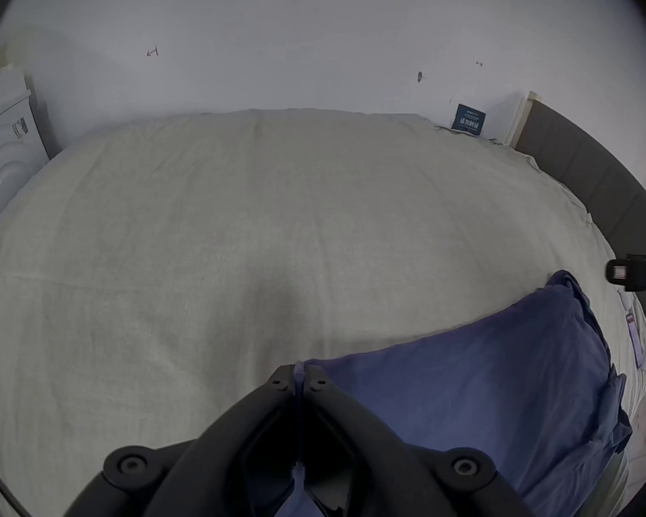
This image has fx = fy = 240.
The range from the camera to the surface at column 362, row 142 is 52.0 centimetres.
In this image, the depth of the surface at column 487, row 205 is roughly 41.4 centimetres.
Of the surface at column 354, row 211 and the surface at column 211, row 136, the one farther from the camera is the surface at column 211, row 136.
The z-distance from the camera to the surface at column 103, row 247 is 23.4 centimetres.
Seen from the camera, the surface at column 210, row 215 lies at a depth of 29.3 centimetres.
